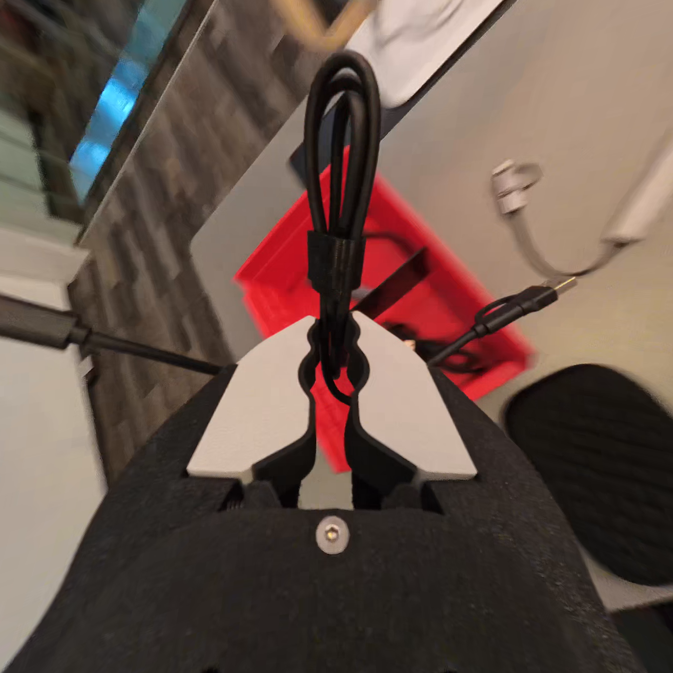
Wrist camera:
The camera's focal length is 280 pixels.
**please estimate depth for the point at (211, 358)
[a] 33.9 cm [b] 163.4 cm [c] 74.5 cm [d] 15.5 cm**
[b]

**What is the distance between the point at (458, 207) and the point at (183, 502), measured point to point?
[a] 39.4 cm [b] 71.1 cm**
[a]

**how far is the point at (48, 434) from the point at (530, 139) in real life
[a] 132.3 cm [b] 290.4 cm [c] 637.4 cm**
[b]

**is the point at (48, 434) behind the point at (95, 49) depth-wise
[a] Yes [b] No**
[b]

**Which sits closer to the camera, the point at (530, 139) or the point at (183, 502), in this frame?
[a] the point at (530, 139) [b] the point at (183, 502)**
[b]

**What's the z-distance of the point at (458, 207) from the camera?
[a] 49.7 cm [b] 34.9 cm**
[b]

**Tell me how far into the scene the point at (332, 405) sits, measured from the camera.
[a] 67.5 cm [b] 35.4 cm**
[b]

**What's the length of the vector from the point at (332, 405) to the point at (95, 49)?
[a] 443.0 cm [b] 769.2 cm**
[a]

